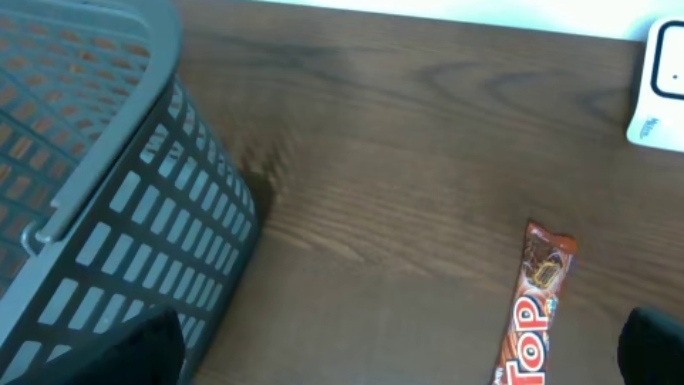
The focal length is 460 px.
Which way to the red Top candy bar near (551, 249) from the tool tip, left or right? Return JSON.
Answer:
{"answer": "right"}
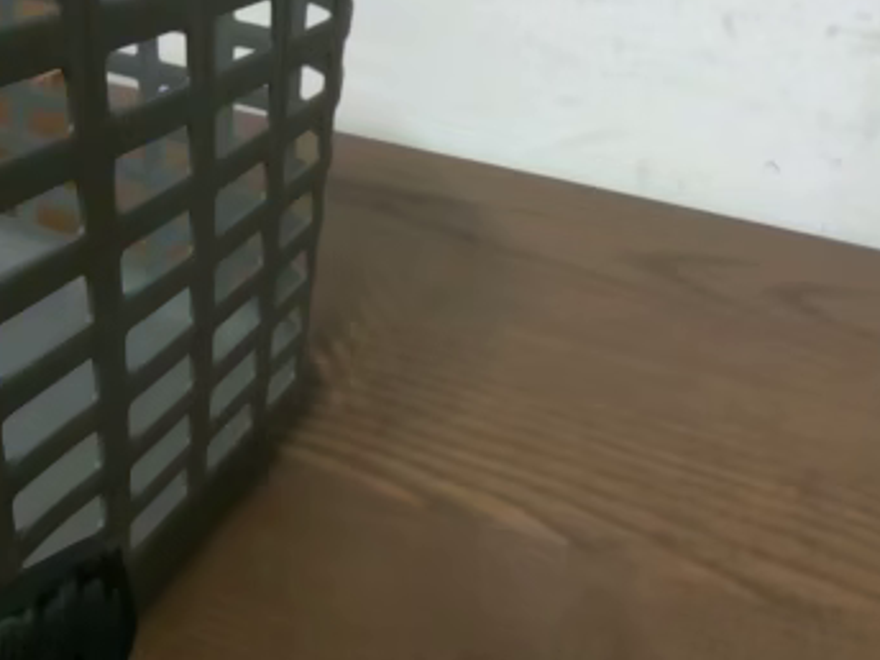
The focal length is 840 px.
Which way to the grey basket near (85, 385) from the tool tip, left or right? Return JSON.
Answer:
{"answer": "left"}
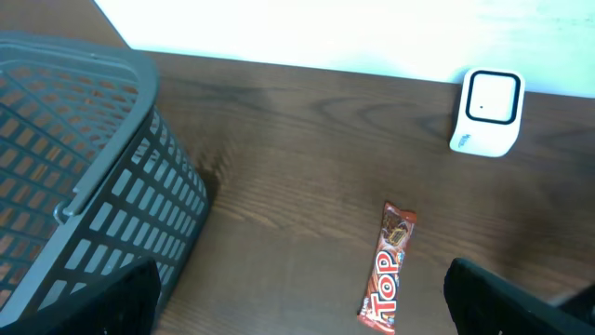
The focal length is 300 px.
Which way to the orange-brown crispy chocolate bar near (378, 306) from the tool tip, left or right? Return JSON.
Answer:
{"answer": "right"}
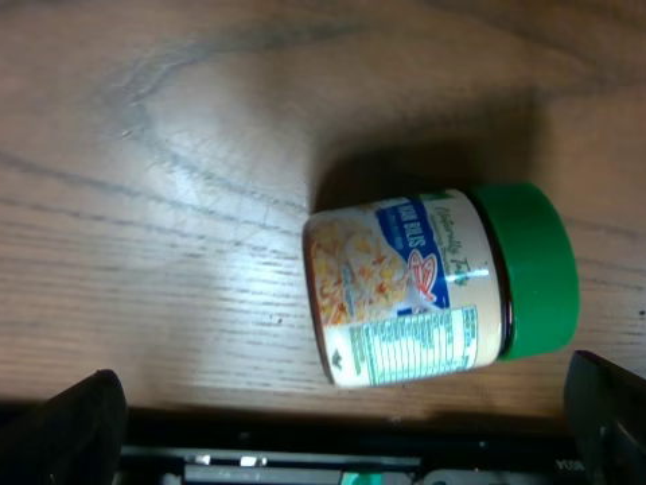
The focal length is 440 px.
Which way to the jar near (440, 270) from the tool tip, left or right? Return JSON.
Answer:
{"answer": "right"}
